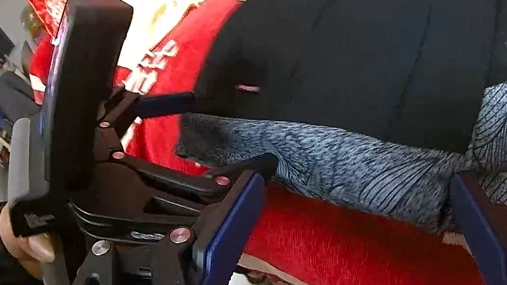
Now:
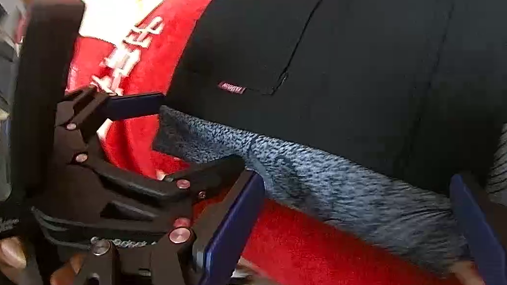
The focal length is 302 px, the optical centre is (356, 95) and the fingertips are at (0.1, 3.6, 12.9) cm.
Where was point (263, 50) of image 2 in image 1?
[271, 55]
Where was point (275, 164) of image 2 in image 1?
[284, 142]
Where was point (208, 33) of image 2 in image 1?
[222, 49]
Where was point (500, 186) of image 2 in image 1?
[484, 141]
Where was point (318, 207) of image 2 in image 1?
[322, 176]
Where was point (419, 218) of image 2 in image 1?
[404, 169]
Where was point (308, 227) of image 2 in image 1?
[317, 214]
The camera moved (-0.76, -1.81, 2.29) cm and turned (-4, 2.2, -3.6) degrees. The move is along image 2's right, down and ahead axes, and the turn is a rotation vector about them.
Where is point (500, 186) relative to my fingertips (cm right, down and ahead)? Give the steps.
In image 1: (484, 141)
Lens distortion: too large to triangulate
Depth ≈ 11.4 cm
Right of the camera ≈ 6.2 cm
Down from the camera ≈ 3.9 cm
Offset = (right, down, depth) − fingertips = (6.2, 3.9, 11.4) − (0.1, 3.6, 12.9) = (6.1, 0.3, -1.5) cm
If I closed now, would that point be between the fingertips? no
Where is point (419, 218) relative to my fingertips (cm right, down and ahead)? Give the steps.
In image 1: (404, 169)
Lens distortion: too large to triangulate
Depth ≈ 12.2 cm
Right of the camera ≈ 2.8 cm
Down from the camera ≈ 5.4 cm
Offset = (right, down, depth) − fingertips = (2.8, 5.4, 12.2) − (0.1, 3.6, 12.9) = (2.7, 1.8, -0.7) cm
If I closed now, would that point be between the fingertips? maybe
